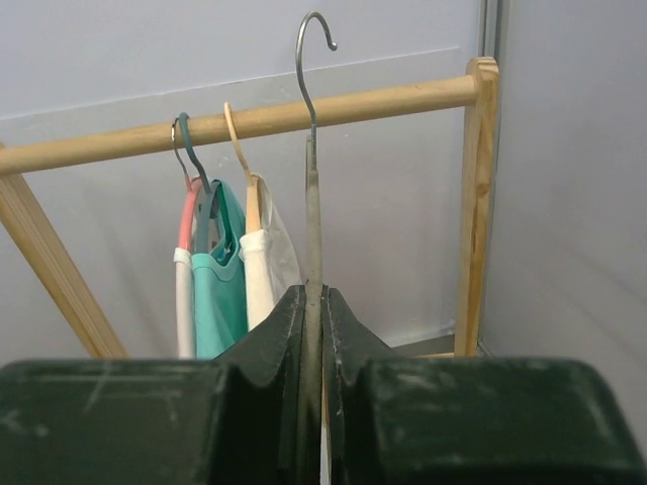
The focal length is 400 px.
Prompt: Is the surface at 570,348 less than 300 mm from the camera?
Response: No.

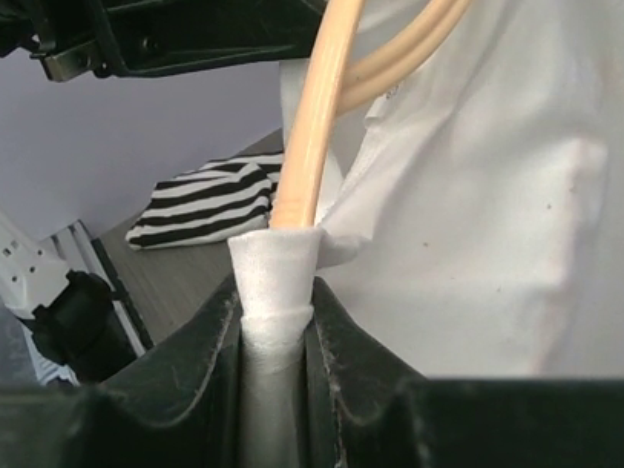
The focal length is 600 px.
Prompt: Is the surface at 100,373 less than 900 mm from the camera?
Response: Yes.

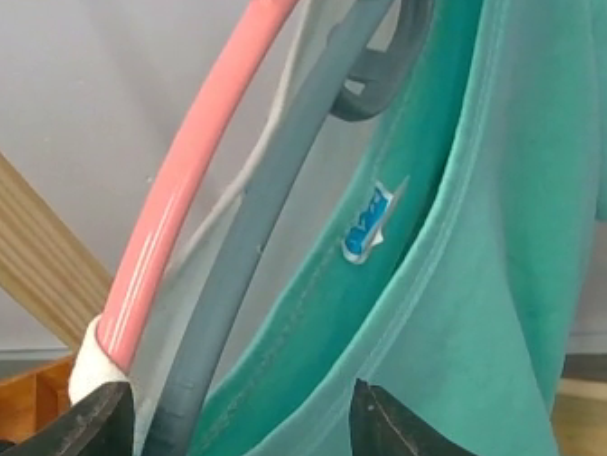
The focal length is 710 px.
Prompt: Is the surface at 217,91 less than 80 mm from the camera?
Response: No.

